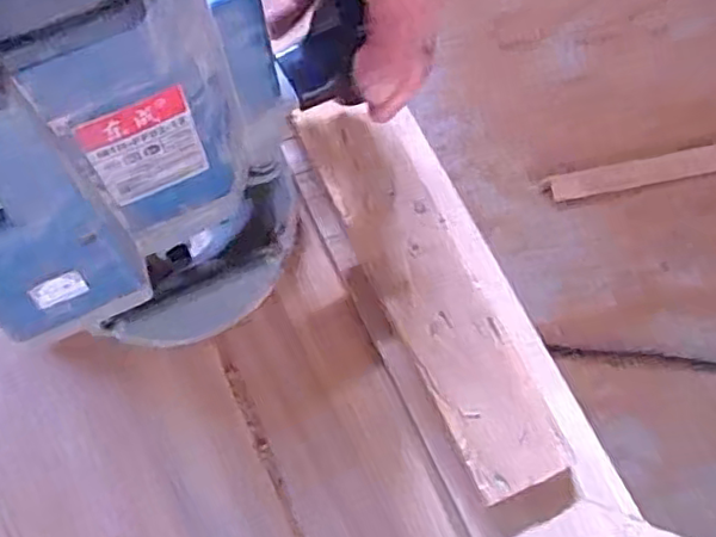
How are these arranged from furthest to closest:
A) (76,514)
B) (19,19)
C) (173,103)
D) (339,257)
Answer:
(339,257)
(76,514)
(173,103)
(19,19)

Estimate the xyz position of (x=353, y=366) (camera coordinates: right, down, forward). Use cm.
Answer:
(-0.2, 5.6, 42.2)

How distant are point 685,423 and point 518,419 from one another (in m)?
0.559

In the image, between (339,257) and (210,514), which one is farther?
(339,257)

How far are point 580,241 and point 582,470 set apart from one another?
59.3cm

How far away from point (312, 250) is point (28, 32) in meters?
0.246

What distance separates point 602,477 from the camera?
0.394 metres

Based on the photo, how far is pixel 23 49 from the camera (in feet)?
0.709

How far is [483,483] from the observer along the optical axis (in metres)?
0.383

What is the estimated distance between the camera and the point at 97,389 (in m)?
0.418

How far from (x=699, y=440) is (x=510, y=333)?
558 millimetres

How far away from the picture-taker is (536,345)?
1.386 feet

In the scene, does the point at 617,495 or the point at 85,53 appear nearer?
the point at 85,53

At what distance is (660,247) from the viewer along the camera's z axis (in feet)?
3.107

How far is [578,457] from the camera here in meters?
0.394

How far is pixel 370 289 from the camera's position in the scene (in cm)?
43.4

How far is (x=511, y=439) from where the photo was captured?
392 mm

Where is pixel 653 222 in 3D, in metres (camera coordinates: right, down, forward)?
(0.377, -0.059, 0.957)

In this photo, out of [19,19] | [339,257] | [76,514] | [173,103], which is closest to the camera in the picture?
[19,19]

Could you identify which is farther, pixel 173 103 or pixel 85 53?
pixel 173 103

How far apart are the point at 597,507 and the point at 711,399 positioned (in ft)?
1.820

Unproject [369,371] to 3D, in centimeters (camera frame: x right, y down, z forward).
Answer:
(0.6, 5.8, 42.1)

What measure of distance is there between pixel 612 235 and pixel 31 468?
759 mm
